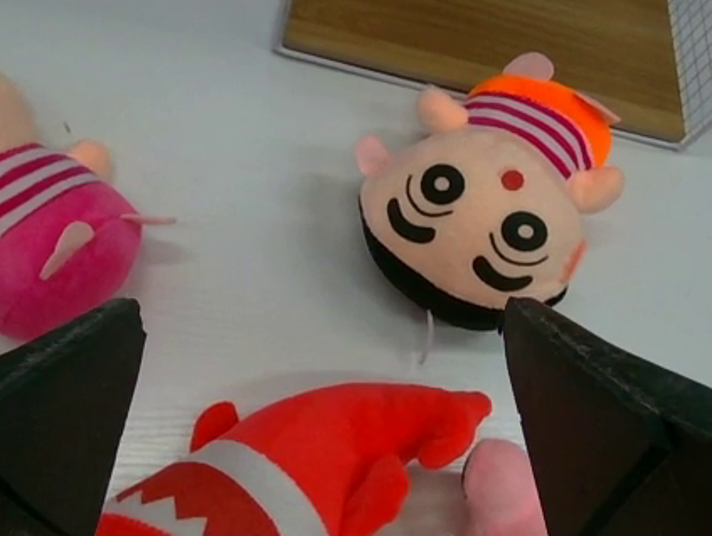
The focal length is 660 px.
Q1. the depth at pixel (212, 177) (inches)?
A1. 15.1 inches.

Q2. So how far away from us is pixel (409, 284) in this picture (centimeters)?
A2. 34.3 centimeters.

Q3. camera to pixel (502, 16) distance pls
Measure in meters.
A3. 0.465 meters.

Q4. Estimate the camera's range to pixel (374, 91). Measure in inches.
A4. 17.0 inches.

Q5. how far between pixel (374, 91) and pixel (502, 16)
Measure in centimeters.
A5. 11.8 centimeters.

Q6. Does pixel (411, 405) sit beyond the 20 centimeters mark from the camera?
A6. Yes.

